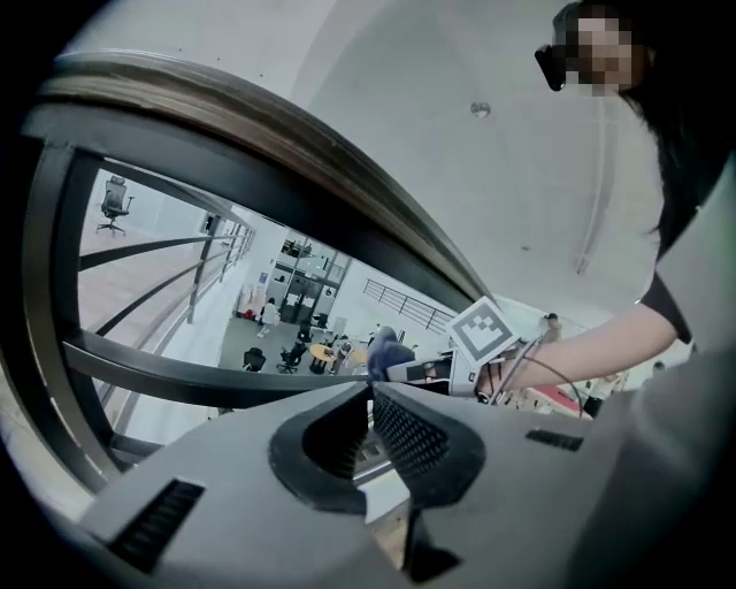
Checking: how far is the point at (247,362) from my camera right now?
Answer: 355.8 cm or so.
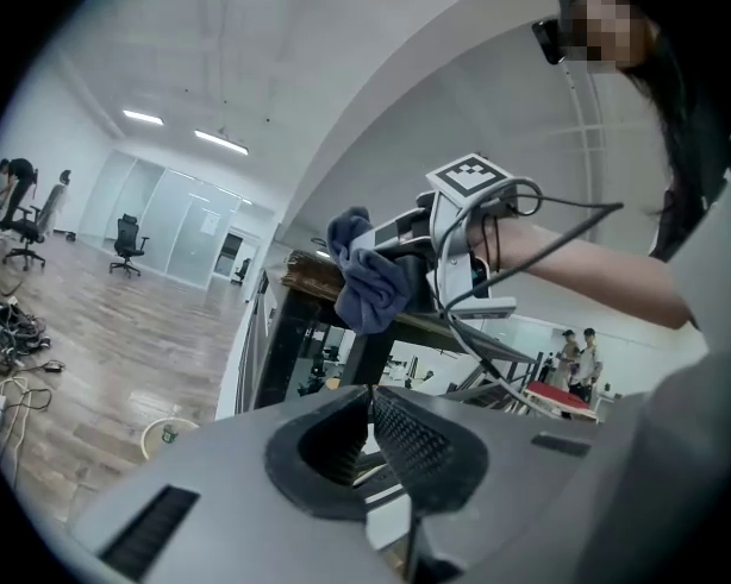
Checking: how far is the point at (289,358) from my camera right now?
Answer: 23.3 cm or so.
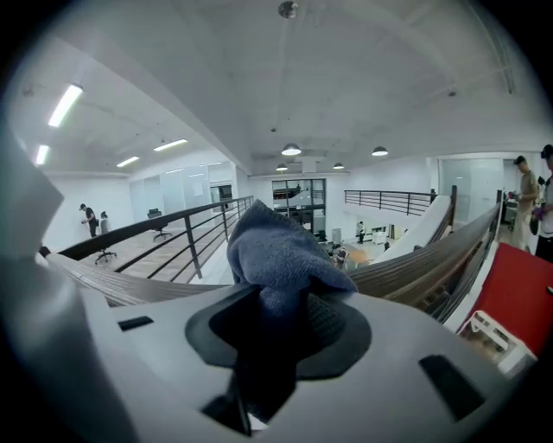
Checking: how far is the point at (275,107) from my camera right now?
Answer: 270.3 cm or so.
